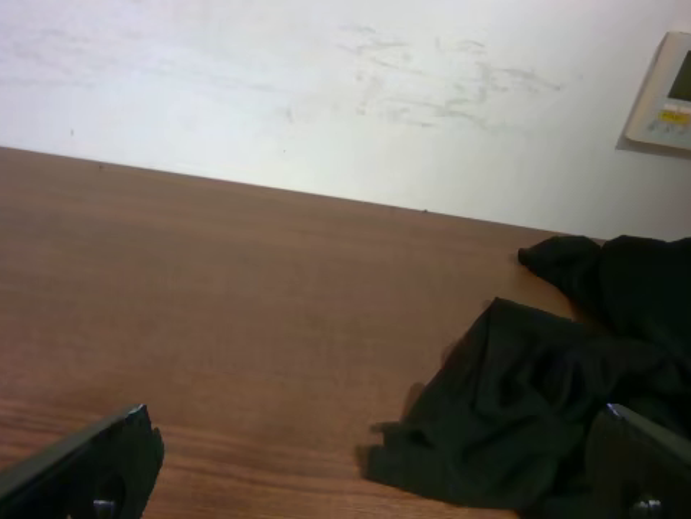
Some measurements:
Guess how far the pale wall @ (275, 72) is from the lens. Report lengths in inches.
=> 21.8 inches
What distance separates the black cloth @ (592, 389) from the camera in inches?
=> 12.0 inches
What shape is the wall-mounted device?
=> Rectangular, with rounded corners
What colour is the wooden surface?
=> Brown
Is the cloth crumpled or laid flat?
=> Crumpled
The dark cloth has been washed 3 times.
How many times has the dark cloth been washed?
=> The dark cloth has been washed 3 times.
